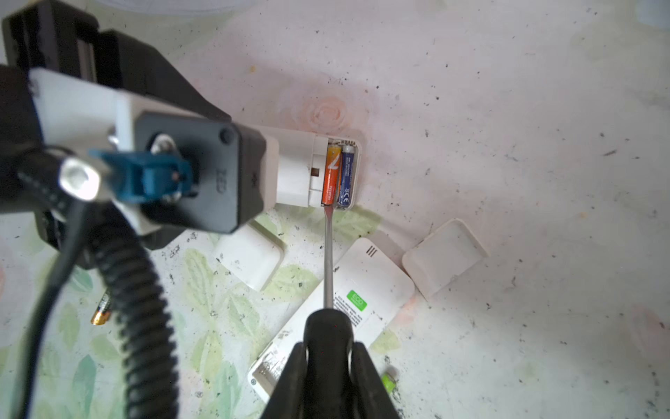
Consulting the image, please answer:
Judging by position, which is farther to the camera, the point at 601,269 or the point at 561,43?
the point at 561,43

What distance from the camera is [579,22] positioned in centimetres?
19.3

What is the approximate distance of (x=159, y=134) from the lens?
0.209 feet

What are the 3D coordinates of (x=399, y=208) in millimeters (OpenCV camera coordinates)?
(58, -10, 192)

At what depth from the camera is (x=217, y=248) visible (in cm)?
19.5

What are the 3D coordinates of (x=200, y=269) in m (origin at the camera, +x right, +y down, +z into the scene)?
(-0.113, 0.039, 0.207)

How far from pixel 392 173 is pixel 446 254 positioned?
0.241 feet

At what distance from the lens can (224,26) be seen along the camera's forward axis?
0.23 metres

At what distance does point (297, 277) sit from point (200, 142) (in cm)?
14.6

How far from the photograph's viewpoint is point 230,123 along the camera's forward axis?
0.210 ft

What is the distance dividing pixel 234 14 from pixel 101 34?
0.18 m

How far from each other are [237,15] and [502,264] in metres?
0.32

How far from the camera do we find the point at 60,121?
0.09m

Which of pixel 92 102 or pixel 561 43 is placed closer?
pixel 92 102

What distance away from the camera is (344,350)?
82 millimetres

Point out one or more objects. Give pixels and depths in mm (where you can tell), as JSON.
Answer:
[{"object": "orange battery", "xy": [332, 174], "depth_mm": 178}, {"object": "screwdriver", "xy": [328, 254]}]

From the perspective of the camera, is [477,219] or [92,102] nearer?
[92,102]

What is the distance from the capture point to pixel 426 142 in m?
0.20
